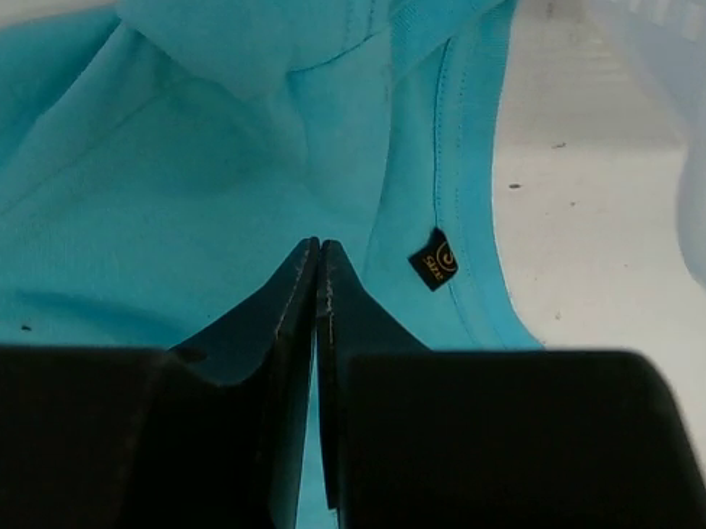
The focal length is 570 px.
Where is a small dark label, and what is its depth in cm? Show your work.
Location: (434, 262)
Edges: (420, 276), (449, 247)
Span in the image = √((449 - 420)² + (276 - 247)²) = 41 px
Actual span ≈ 1.5 cm
Distance = focal length · actual span / span in the image = 570 · 1.5 / 41 = 20.9 cm
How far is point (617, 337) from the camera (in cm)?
26.4
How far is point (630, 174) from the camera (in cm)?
22.1
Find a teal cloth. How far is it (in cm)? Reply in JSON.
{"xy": [100, 174], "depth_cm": 17.6}
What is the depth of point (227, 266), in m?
0.20
